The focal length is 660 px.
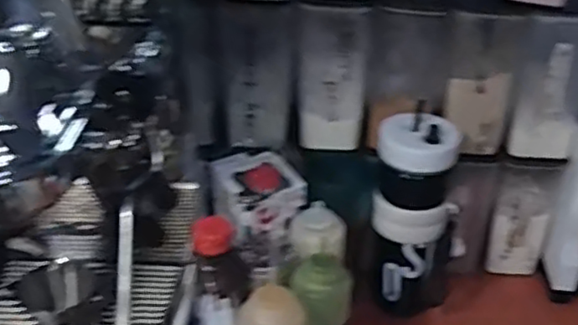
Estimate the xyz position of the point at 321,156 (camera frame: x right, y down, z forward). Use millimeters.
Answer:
(39, -7, 787)

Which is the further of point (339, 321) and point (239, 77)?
point (239, 77)

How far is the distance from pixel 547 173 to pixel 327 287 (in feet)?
1.137

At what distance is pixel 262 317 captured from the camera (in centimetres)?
58.8

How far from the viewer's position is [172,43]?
63.1 cm

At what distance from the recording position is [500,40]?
0.701m

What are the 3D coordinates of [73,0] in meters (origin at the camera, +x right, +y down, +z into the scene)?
(-0.184, -0.139, 0.599)

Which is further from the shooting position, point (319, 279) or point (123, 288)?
point (319, 279)

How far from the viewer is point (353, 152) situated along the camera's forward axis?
0.788 m

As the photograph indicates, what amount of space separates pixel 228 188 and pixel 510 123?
33.6 centimetres

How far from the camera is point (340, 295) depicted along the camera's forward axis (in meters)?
0.627

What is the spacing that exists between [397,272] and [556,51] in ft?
1.002

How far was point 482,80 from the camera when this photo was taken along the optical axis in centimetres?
72.6

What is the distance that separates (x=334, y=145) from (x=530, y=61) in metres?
0.241

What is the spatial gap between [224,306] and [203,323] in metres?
0.035

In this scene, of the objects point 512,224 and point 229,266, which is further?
point 512,224

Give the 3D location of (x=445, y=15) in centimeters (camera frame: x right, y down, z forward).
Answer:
(16.7, -15.7, 69.8)

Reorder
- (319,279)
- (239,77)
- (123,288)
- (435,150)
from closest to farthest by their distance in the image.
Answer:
(123,288) < (319,279) < (435,150) < (239,77)

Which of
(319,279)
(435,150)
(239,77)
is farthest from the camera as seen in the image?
(239,77)

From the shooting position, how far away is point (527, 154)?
77.4 cm

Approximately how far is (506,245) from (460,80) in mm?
242

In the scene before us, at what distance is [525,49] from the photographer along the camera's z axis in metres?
0.711

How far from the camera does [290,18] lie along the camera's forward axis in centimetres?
70.9
